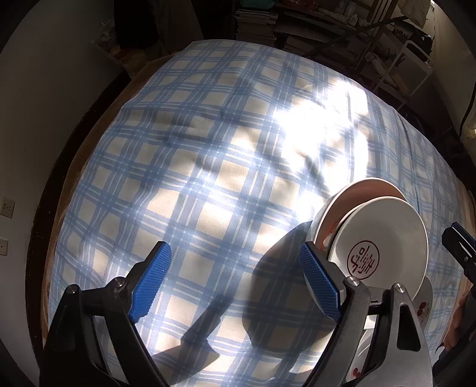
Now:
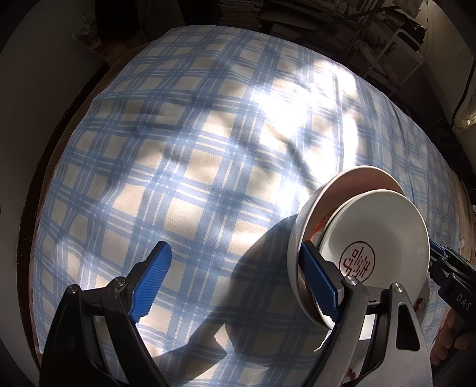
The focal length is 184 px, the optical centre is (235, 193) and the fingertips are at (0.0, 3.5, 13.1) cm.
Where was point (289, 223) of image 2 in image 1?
[305, 227]
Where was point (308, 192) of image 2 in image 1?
[322, 201]
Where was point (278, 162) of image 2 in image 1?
[297, 173]
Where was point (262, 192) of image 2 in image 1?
[283, 200]
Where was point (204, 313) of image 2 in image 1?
[228, 306]
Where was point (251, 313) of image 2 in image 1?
[270, 308]
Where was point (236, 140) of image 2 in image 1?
[261, 153]
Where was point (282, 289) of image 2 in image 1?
[297, 287]
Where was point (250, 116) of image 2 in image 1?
[273, 132]
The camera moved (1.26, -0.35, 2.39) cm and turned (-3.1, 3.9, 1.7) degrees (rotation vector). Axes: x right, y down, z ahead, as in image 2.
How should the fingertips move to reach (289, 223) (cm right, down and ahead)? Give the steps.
In image 1: (305, 227)
Lens distortion: small
With the camera's turn undone = (305, 227) rotated by (3.1, -3.9, -1.7) degrees = (291, 214)
Disparity in y = 214 - 223 = -9 px, too small to triangulate
Depth: about 16.0 cm
Right of the camera = (x - centre x) * depth / focal length = (289 - 235) * 16.0 / 184 = 4.7 cm
Down from the camera = (y - centre y) * depth / focal length = (223 - 193) * 16.0 / 184 = 2.6 cm
Offset = (right, down, depth) - fingertips = (4.7, 2.6, 16.0) - (0.0, 3.5, 13.1) = (4.7, -0.9, 2.9) cm
Between the fingers? no
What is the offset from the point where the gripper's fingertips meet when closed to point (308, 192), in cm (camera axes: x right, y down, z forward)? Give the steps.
In image 1: (322, 201)
Lens distortion: small
With the camera's turn undone = (322, 201) rotated by (3.1, -3.9, -1.7) degrees = (307, 189)
Disparity in y = 189 - 192 = -3 px, too small to triangulate
Depth: about 16.8 cm
Right of the camera: about 7.0 cm
Down from the camera: about -0.1 cm
Offset = (right, down, depth) - fingertips = (7.0, -0.1, 16.8) - (0.0, 3.5, 13.1) = (7.0, -3.6, 3.7) cm
Between the fingers? no
